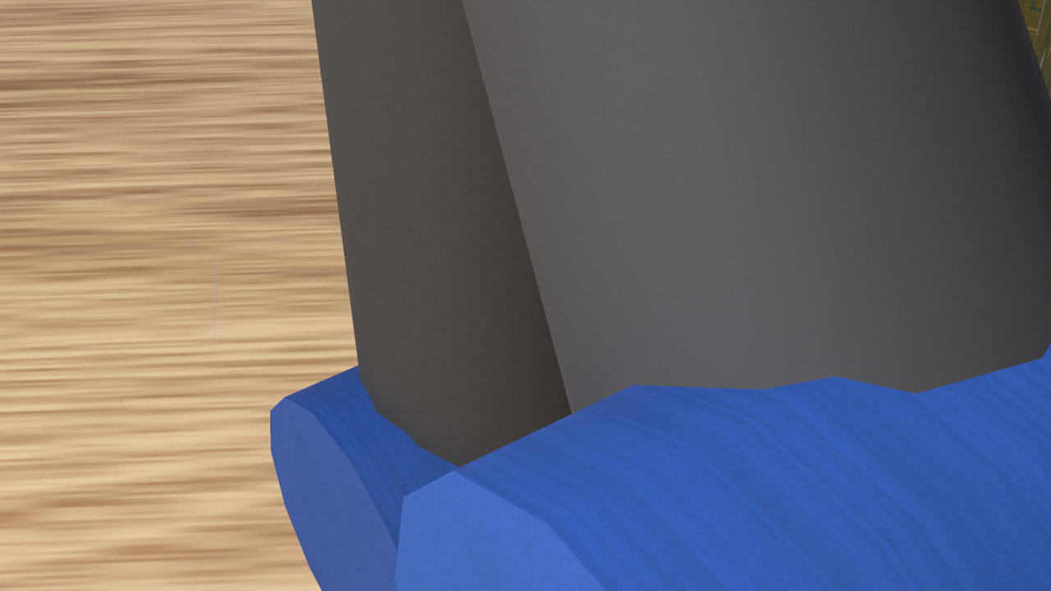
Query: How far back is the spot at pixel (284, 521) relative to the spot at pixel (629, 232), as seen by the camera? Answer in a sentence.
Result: The depth of the spot at pixel (284, 521) exceeds that of the spot at pixel (629, 232) by 17.0 inches.
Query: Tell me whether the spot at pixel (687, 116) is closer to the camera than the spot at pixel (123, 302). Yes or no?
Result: Yes.
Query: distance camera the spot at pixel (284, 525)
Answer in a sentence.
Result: The spot at pixel (284, 525) appears at a camera distance of 24.8 inches.
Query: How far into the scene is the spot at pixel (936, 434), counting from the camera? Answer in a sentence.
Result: From the lens, the spot at pixel (936, 434) is about 7.0 inches away.
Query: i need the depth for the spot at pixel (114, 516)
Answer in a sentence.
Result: The distance from the camera to the spot at pixel (114, 516) is 24.9 inches.
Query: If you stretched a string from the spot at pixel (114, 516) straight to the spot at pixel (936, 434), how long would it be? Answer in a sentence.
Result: The real-world distance between the spot at pixel (114, 516) and the spot at pixel (936, 434) is approximately 19.8 inches.
